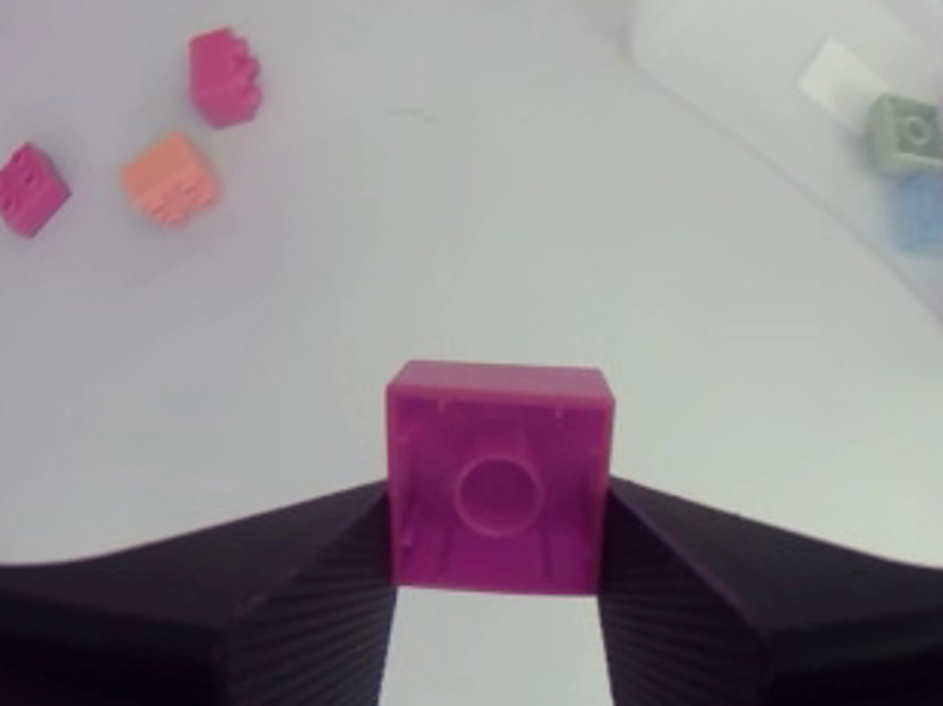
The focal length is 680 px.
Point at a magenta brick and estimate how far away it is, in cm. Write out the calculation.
Location: (500, 476)
Endpoints: (388, 473), (607, 484)
Apparent span = √((607 - 388)² + (484 - 473)²) = 219 px
Real span ≈ 3.1 cm
Depth = focal length · real span / apparent span = 680 · 3.1 / 219 = 9.6 cm
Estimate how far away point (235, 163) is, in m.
0.273
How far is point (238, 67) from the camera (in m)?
0.252
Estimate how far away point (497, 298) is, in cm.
26.3
